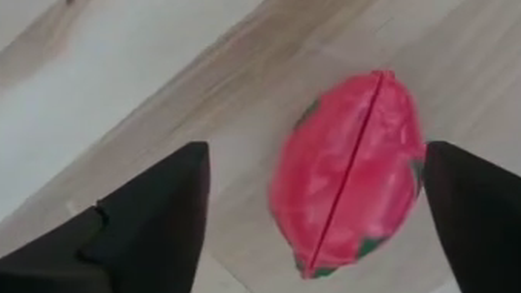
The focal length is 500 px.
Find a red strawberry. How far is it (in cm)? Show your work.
Position in the image: (348, 174)
Opposite edges: (269, 209), (422, 136)
Size in pixels = √((422 − 269)² + (209 − 136)²) = 170 px
Actual size ≈ 5.5 cm
Depth = focal length × actual size ÷ size in pixels = 500 × 5.5 ÷ 170 = 16.2 cm
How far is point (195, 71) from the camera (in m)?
0.185
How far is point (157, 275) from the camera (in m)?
0.074
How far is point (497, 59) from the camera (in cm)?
18.8
